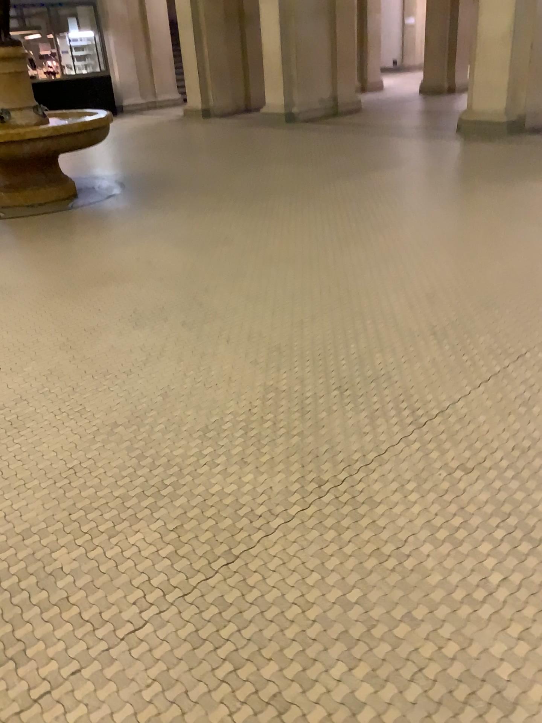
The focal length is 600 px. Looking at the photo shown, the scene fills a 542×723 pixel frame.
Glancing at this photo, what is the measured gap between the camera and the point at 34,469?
2.23 metres

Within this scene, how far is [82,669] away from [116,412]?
1197 mm

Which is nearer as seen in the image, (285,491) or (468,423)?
(285,491)

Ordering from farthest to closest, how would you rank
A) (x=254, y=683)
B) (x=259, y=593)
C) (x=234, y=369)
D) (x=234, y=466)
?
1. (x=234, y=369)
2. (x=234, y=466)
3. (x=259, y=593)
4. (x=254, y=683)

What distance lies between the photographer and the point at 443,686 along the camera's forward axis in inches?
54.6

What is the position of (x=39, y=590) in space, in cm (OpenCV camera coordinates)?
(-66, 68, 172)

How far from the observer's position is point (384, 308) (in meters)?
3.32

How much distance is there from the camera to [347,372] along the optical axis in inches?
106

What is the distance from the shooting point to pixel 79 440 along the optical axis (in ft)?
7.79

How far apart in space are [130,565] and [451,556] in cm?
94

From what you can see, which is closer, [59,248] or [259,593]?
[259,593]

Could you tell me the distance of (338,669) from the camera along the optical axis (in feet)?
4.73

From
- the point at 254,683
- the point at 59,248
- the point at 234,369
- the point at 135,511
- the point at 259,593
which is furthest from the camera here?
the point at 59,248

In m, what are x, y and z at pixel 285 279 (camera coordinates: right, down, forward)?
(0.10, -0.47, 3.82)

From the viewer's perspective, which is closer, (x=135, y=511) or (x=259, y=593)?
(x=259, y=593)

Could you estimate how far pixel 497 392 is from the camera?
246 cm

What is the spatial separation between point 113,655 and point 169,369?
4.93ft

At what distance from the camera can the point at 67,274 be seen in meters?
4.26

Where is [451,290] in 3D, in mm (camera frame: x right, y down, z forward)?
(1056, -364, 3482)

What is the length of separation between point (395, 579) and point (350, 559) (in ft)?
0.46

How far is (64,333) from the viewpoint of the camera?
333 centimetres

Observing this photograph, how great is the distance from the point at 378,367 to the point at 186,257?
2133 mm

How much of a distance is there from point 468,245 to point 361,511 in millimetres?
2807
